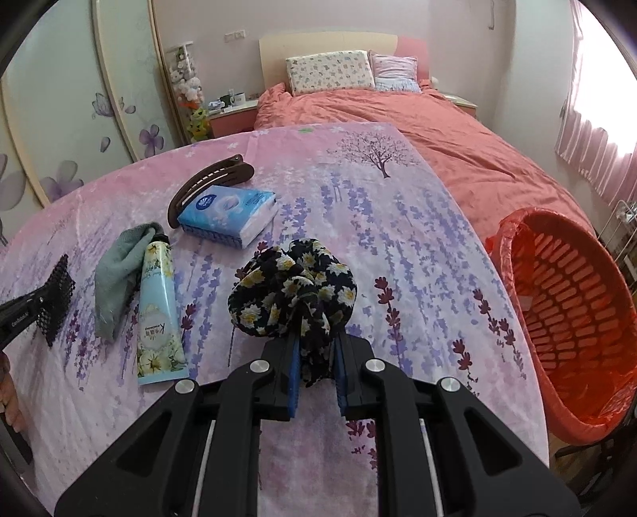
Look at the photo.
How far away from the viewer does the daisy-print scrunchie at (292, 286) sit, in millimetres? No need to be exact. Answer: roughly 104 mm
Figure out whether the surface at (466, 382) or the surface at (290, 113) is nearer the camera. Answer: the surface at (466, 382)
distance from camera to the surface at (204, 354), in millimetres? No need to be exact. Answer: roughly 127 mm
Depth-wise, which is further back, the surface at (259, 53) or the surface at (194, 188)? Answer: the surface at (259, 53)
